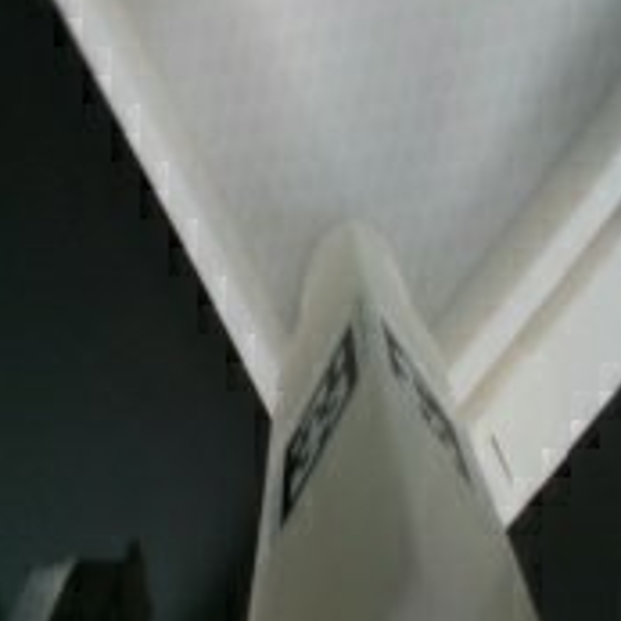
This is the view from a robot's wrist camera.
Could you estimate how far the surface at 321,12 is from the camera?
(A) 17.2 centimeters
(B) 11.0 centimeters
(A)

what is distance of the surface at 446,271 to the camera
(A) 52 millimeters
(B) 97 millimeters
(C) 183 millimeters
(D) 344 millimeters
(C)

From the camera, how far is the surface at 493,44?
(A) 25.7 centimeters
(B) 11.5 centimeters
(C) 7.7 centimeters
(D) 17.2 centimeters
(D)

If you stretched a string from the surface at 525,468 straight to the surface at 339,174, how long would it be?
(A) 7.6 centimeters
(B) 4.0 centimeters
(A)

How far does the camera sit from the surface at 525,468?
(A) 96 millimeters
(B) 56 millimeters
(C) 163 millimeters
(C)

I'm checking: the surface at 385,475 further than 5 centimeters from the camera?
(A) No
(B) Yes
(B)

